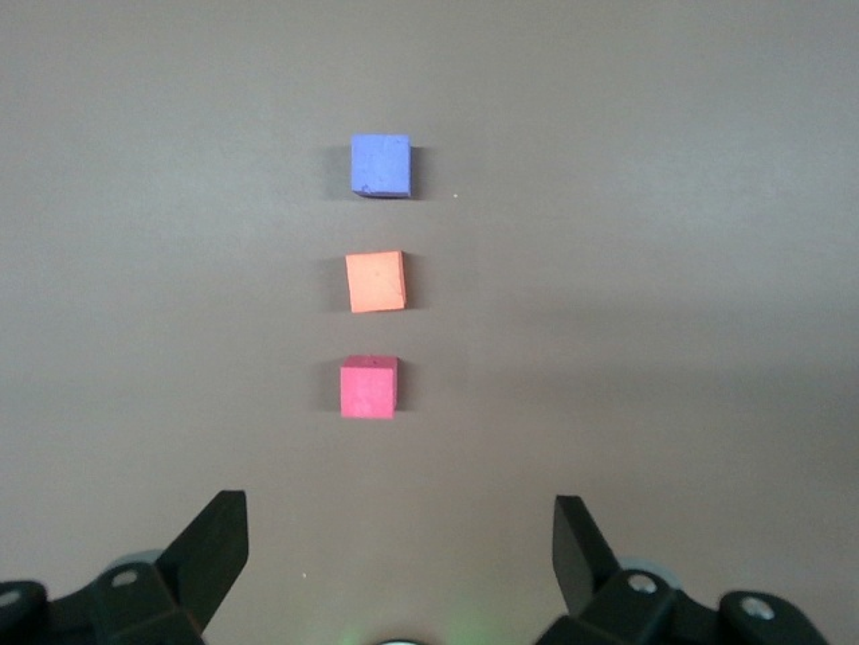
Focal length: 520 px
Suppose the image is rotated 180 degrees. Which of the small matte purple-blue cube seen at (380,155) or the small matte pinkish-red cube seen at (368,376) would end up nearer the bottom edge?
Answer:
The small matte purple-blue cube.
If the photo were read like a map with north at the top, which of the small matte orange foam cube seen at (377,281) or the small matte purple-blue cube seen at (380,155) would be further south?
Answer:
The small matte orange foam cube.
